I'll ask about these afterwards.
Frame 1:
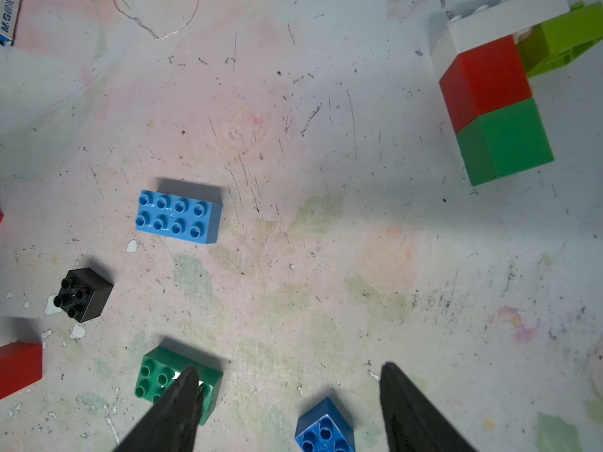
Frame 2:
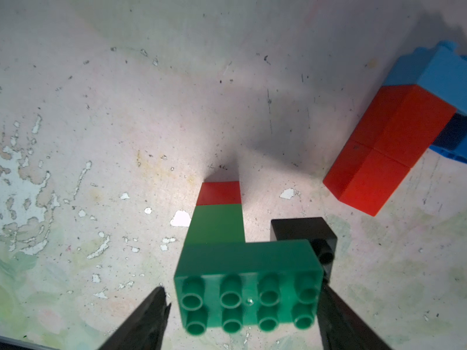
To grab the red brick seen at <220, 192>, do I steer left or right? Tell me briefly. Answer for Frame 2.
Confirmed: left.
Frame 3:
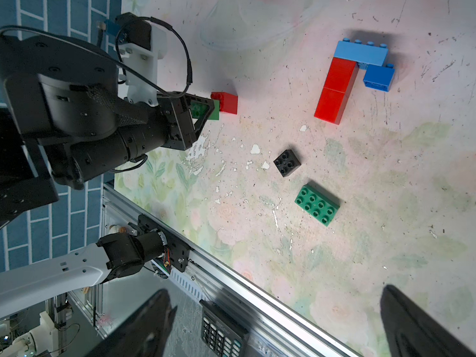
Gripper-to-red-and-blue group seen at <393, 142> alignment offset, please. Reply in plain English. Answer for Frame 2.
0.100 m to the right and 0.052 m up to line up with the red-and-blue group seen at <393, 142>.
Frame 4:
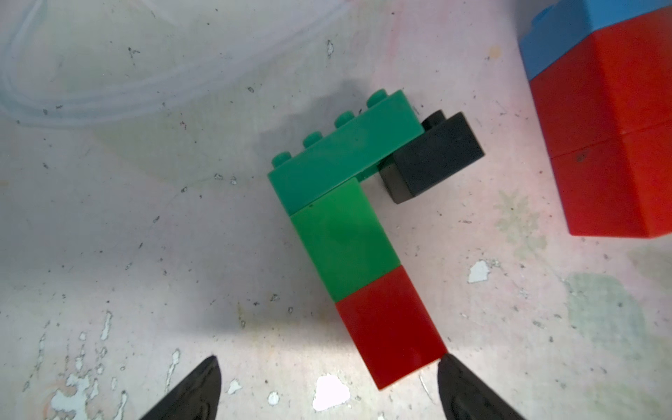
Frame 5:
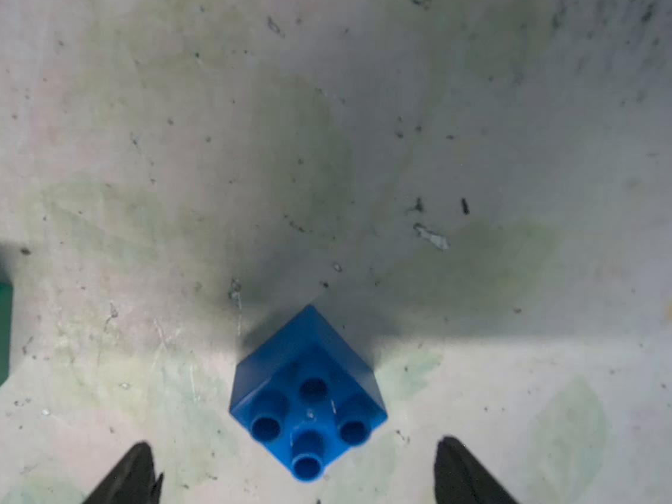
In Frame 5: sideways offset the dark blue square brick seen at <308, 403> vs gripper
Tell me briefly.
Something like 0.005 m to the right.
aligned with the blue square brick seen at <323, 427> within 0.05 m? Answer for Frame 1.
no
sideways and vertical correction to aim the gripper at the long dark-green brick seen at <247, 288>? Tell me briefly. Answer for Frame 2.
About 0.004 m to the right and 0.022 m up.
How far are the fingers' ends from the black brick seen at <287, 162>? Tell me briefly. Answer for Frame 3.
Looks like 0.268 m.
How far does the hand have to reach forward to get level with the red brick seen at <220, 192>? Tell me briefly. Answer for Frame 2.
That'd be 0.071 m.
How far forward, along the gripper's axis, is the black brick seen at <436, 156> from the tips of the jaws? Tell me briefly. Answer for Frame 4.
0.033 m more.
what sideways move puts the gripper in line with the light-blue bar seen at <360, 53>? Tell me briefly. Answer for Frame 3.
It's 0.113 m to the right.
